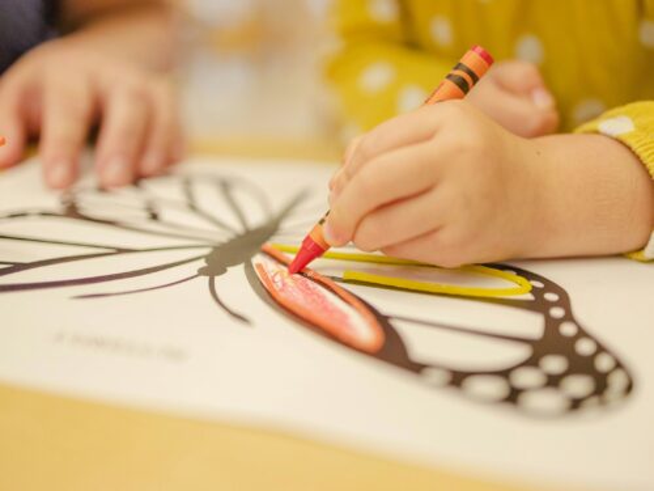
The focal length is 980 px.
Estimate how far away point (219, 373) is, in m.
0.239
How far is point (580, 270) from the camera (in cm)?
29.2
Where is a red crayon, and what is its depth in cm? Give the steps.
Location: (442, 93)
Edges: (291, 271), (487, 51)
Span in the image = sqrt((487 - 291)**2 + (271 - 51)**2) = 295 px
Physical span ~ 8.6 cm
Distance from the camera = focal length * physical span / span in the image = 980 * 8.6 / 295 = 28.6 cm
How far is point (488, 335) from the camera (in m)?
0.254
